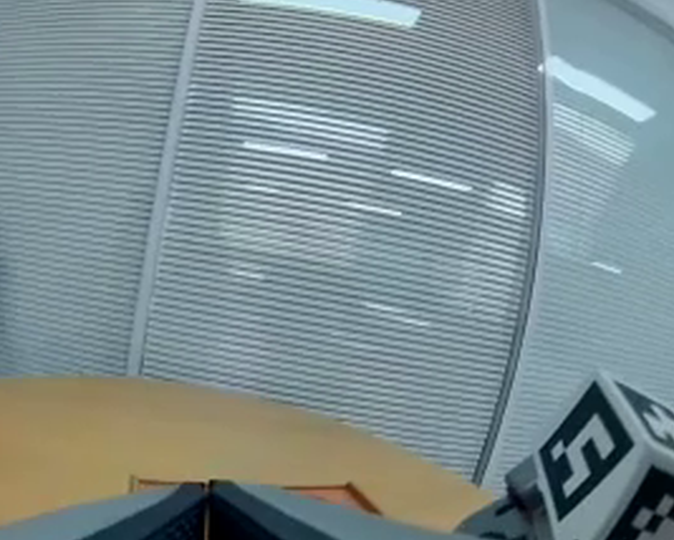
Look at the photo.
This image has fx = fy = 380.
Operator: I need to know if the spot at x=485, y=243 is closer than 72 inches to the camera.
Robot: Yep
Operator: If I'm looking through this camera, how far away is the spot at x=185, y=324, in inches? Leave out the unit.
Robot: 37.5
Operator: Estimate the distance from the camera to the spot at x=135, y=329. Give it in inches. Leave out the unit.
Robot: 36.0
